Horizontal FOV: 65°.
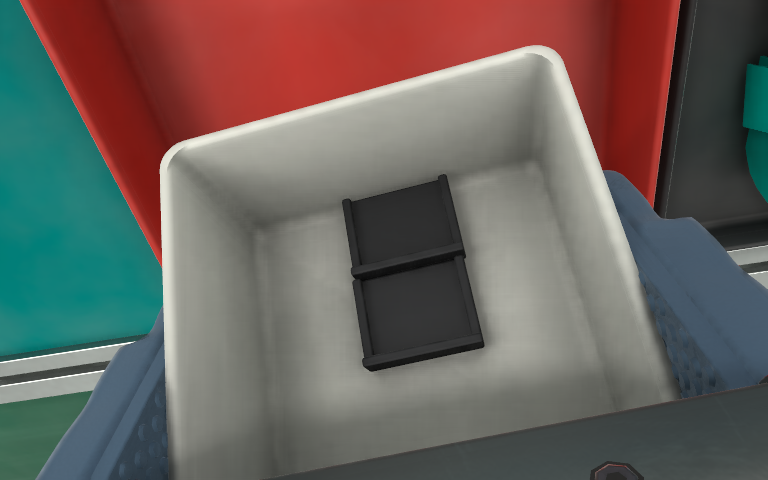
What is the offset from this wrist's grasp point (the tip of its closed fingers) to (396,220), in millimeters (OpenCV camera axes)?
(0, -9, 13)

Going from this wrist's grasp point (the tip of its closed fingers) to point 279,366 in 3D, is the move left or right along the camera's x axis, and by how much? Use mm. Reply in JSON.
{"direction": "left", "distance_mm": 32}

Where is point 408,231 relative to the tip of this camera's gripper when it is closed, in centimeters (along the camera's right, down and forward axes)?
(0.3, -0.6, 1.1)

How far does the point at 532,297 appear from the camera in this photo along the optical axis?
0.154 meters

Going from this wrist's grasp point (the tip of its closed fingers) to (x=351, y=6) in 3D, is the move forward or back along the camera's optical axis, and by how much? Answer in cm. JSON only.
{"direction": "forward", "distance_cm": 4.7}

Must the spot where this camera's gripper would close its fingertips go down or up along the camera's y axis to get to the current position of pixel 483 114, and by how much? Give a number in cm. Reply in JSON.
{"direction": "up", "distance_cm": 3.4}

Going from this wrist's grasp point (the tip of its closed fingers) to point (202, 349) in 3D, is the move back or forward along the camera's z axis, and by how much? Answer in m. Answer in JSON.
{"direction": "back", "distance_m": 0.024}

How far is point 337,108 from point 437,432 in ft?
0.264

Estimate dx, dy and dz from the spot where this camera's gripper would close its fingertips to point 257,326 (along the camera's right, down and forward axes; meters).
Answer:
(-0.038, 0.019, 0.010)

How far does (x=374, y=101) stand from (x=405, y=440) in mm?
81

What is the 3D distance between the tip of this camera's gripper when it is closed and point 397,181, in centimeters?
2.4

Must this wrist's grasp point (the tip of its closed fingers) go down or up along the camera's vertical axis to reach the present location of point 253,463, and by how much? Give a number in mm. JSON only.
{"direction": "down", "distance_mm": 48}

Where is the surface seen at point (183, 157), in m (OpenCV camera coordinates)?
(-0.045, -0.019, 0.137)

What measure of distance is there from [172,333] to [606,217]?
0.281 ft

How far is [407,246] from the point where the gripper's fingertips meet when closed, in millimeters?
10

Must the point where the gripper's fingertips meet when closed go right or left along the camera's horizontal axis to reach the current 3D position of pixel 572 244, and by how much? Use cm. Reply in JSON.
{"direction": "right", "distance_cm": 4.2}

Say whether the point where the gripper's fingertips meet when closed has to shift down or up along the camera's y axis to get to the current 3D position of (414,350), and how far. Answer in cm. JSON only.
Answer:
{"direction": "down", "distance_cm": 2.3}

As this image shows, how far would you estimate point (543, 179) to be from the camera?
0.163 m

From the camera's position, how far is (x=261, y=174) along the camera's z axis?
0.150m

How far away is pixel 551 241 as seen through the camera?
0.158 m
